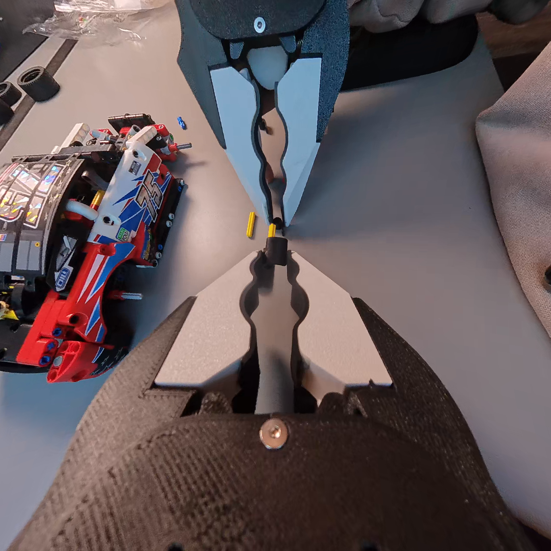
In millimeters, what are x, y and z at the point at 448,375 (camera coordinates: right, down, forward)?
(103, 60, 138)

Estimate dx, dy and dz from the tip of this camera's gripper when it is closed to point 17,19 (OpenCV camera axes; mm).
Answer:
(-427, -410, 230)

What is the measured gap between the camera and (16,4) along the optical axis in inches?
14.89

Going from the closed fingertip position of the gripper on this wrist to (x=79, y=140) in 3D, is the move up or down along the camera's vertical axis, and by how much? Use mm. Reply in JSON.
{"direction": "up", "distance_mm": 111}

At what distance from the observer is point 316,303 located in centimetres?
9.3

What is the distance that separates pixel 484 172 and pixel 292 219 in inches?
6.12

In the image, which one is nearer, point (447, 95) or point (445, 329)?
point (445, 329)

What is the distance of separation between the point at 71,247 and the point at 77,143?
11.6cm

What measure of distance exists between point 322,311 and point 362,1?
26.3 centimetres

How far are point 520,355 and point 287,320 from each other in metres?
0.139

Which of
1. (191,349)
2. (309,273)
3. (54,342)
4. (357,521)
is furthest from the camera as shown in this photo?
(54,342)

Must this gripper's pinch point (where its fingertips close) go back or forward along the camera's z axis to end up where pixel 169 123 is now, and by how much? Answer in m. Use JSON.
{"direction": "forward", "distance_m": 0.120}

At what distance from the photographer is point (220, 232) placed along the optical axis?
20.4 cm

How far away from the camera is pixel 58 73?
365 mm

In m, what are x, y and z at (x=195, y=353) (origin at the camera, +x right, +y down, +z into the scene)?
(-0.025, 0.024, 0.072)

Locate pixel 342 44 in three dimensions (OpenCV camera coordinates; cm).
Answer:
(3.6, -12.3, 12.3)

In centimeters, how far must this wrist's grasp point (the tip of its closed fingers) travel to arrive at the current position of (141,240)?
11.1

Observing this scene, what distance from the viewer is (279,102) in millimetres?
139

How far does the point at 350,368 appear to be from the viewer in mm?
68

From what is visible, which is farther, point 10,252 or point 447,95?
point 447,95

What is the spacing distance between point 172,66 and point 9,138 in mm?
242

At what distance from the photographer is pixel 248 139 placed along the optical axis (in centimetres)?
15.0

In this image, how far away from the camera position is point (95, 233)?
0.162 metres

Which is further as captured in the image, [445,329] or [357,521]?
[445,329]

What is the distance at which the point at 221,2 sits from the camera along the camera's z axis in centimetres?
11.6

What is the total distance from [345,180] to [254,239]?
0.095m

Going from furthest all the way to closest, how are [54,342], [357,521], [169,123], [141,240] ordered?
[169,123] > [141,240] > [54,342] > [357,521]
